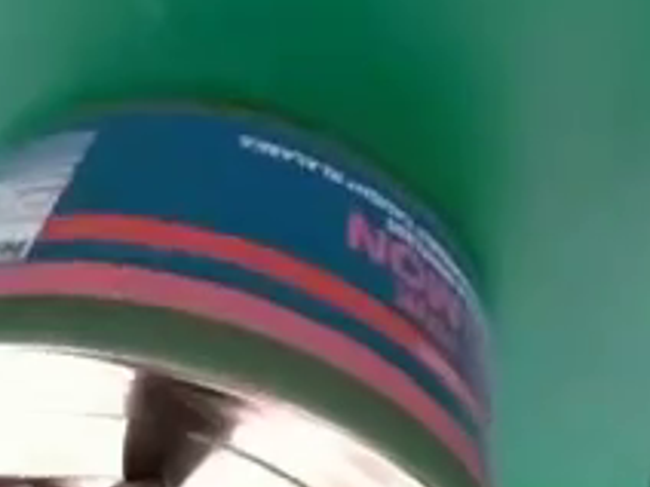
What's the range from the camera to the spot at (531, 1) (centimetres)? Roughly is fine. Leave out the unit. 10
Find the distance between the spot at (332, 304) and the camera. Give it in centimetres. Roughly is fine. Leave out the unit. 10
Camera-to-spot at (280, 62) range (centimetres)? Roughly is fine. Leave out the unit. 11
